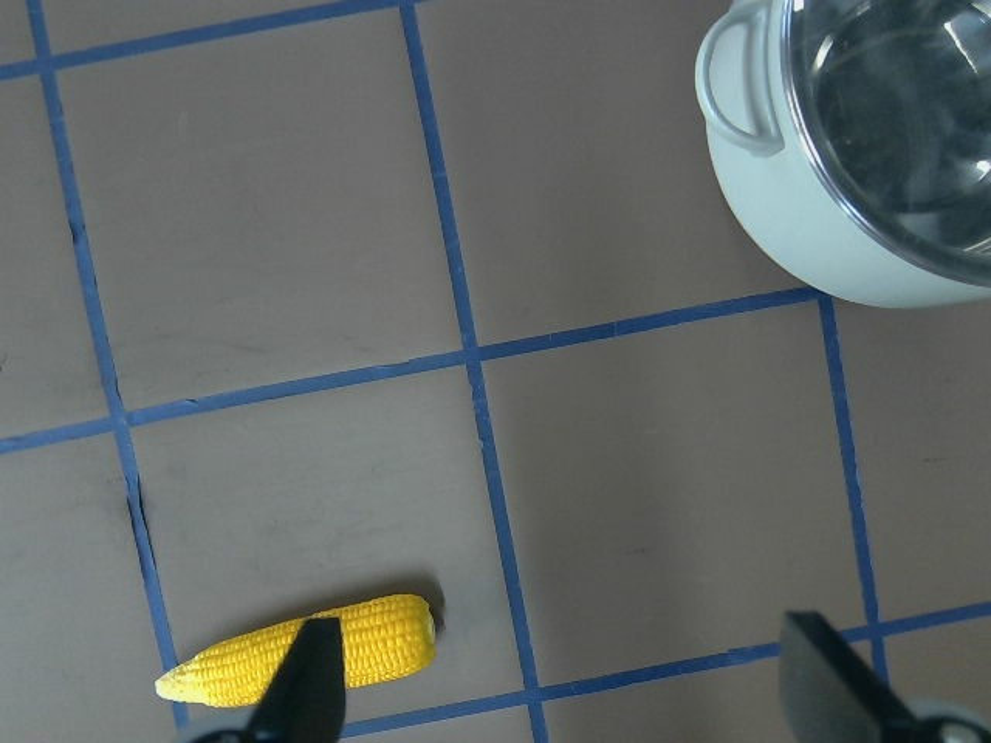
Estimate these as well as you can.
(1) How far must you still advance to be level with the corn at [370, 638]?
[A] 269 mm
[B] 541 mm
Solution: A
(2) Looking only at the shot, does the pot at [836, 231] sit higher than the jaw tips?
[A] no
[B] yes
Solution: B
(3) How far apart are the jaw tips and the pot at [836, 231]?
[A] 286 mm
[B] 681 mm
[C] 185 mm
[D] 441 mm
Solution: A
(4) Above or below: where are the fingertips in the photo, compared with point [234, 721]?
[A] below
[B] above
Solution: B
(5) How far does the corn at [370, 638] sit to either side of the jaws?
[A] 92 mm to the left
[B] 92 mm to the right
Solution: A
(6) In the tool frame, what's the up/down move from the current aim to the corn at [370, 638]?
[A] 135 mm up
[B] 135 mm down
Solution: B
